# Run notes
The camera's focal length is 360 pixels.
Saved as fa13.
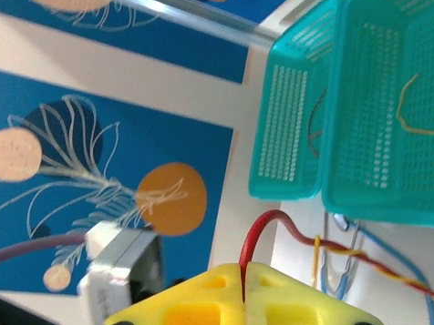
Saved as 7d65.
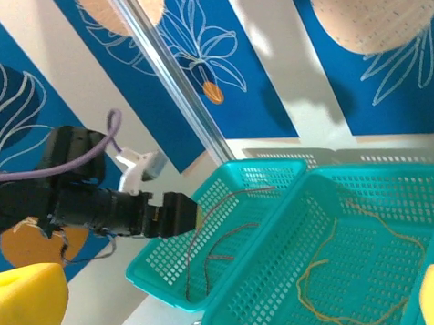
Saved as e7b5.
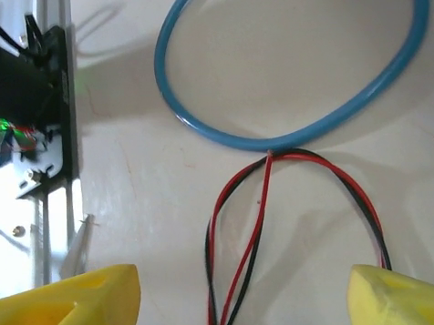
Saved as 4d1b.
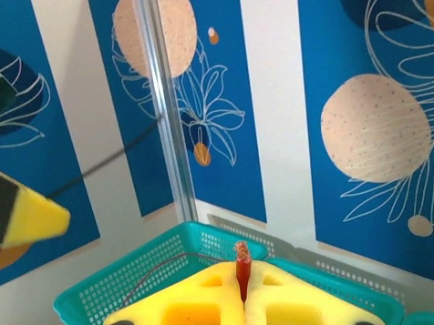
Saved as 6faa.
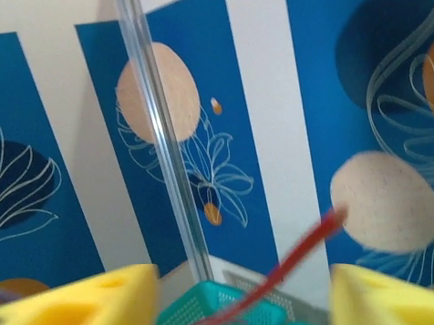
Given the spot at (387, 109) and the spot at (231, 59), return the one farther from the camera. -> the spot at (231, 59)
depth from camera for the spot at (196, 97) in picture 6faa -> 766 millimeters
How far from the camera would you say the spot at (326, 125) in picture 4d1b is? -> 578 millimeters
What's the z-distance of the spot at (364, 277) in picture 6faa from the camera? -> 82 millimeters
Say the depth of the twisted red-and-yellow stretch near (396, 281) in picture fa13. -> 476 millimeters
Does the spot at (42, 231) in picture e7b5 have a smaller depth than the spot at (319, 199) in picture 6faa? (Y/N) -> Y
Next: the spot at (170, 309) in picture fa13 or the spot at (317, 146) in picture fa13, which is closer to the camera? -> the spot at (170, 309) in picture fa13
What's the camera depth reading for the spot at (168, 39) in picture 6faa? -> 764 millimeters
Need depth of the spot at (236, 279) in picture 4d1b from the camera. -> 82 millimeters
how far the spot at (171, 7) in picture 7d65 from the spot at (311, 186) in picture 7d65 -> 449 millimeters
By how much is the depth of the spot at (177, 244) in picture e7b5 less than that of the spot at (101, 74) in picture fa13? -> 524 millimeters
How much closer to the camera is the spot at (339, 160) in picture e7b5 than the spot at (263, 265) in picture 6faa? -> 606 millimeters
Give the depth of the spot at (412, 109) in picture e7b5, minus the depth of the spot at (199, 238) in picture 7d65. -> -614 millimeters
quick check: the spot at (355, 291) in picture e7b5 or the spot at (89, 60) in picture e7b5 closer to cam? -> the spot at (355, 291) in picture e7b5
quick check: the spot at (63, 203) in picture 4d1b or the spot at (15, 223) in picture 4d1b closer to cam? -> the spot at (15, 223) in picture 4d1b
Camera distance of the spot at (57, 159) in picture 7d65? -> 419 millimeters
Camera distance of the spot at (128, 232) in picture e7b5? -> 268 millimeters
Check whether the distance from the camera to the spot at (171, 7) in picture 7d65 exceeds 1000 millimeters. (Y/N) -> N
